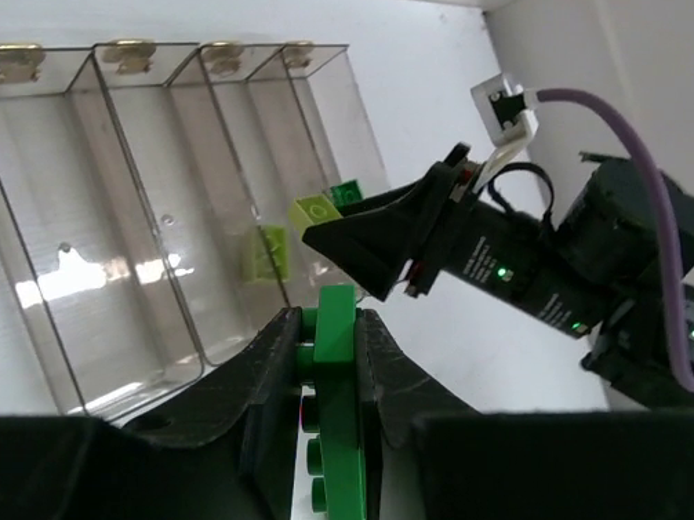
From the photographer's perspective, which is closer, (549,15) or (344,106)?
(344,106)

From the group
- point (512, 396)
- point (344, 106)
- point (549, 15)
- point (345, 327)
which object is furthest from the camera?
point (549, 15)

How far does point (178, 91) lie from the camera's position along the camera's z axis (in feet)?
1.474

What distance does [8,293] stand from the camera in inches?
13.57

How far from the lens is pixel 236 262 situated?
1.478 ft

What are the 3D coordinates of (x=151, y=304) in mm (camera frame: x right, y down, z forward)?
(-146, 33, 403)

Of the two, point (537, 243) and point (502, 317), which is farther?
point (502, 317)

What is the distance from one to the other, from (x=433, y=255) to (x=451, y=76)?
456 millimetres

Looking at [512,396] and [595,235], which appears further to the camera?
[512,396]

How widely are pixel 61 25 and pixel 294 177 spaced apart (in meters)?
0.222

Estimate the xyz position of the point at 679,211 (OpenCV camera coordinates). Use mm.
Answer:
(179, -26, 287)

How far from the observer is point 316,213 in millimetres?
393

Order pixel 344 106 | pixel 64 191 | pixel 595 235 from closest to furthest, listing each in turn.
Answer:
pixel 595 235
pixel 64 191
pixel 344 106

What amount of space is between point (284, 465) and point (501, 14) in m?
0.900

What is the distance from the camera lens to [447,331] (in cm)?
62.2

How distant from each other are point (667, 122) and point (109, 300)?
73.3 cm

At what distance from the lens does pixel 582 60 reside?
785 millimetres

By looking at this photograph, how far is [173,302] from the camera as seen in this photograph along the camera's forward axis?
1.357ft

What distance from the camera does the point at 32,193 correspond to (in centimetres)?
36.4

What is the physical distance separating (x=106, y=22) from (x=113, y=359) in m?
0.261

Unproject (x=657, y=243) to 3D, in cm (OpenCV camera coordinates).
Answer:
(16.4, -0.9, 28.3)

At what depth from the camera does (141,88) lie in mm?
430

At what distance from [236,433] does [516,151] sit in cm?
29.8
